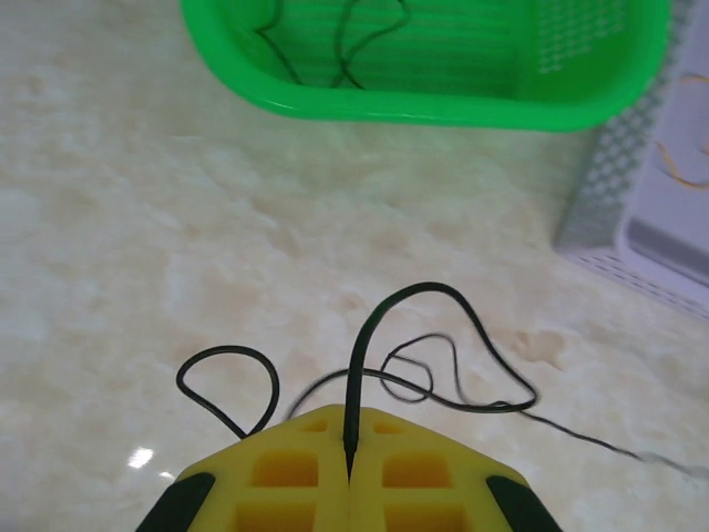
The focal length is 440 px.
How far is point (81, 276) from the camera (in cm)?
29.3
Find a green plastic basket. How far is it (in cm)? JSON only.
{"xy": [559, 65], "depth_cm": 29.6}
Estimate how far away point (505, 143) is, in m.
0.332
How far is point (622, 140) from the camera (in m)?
0.289
